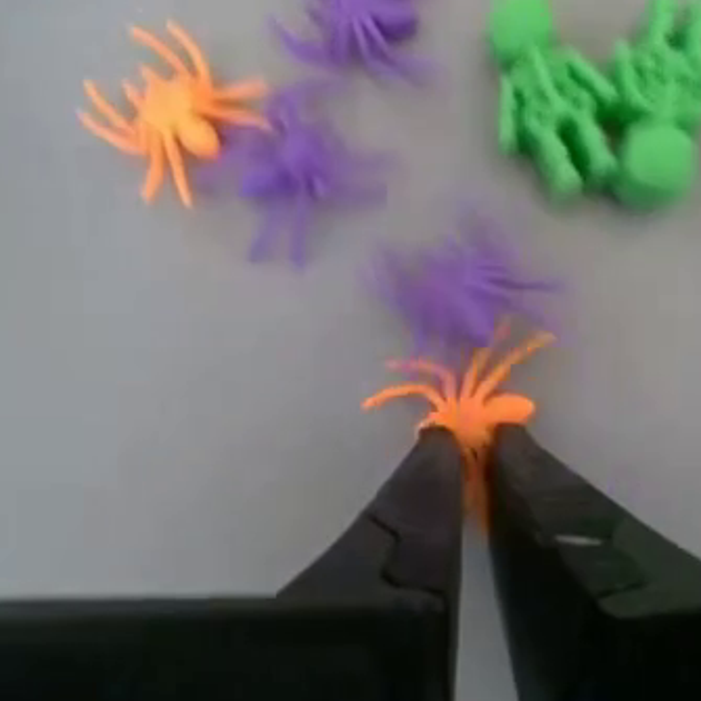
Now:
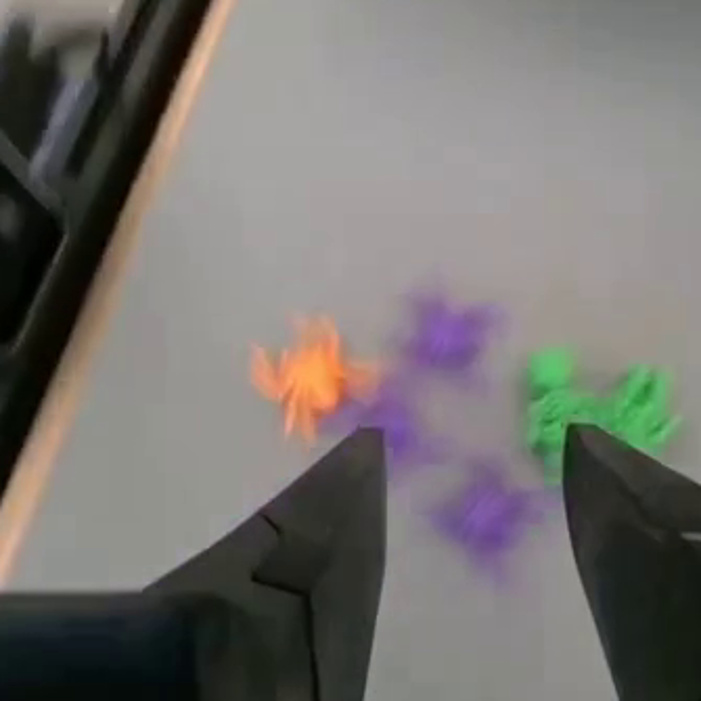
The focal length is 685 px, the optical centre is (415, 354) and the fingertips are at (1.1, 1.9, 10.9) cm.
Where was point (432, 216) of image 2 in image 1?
out of view
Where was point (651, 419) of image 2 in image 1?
[690, 73]
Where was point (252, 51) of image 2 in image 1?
out of view
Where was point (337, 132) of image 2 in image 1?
out of view
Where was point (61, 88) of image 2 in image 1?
out of view
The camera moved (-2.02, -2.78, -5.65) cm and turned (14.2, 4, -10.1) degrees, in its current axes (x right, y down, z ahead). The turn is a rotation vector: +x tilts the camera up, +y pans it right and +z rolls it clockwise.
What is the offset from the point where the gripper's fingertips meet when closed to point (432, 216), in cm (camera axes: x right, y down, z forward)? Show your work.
In image 1: out of view, so can't triangulate
Estimated depth: about 21.0 cm
Right of the camera = (x - centre x) * depth / focal length = (432 - 415) * 21.0 / 685 = 0.5 cm
Down from the camera = (y - centre y) * depth / focal length = (216 - 354) * 21.0 / 685 = -4.2 cm
Offset = (right, down, depth) - fingertips = (0.5, -4.2, 21.0) - (1.1, 1.9, 10.9) = (-0.6, -6.1, 10.1) cm
Is that point where the fingertips would close? no
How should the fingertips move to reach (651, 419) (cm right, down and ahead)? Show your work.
In image 1: (690, 73)
Lens distortion: small
With the camera's turn undone = (690, 73) rotated by (-14.2, -4, 10.1) degrees = (649, 303)
Disparity in y = 303 - 419 = -116 px
Pixels from centre = 303 - 354 = -51 px
Depth = (focal length * move down - pixels from centre * move ahead) / disparity = (685 * (-2.78) - (-51) * (-5.65)) / (-116) = (-1904.3 - 288.15) / (-116) = -2192.45 / (-116) = 18.9 cm
Right of the camera = (x - centre x) * depth / focal length = (651 - 415) * 18.9 / 685 = 6.5 cm
Down from the camera = (y - centre y) * depth / focal length = (419 - 354) * 18.9 / 685 = 1.8 cm
Offset = (right, down, depth) - fingertips = (6.5, 1.8, 18.9) - (1.1, 1.9, 10.9) = (5.4, -0.1, 8.0) cm
Is that point where the fingertips would close? no
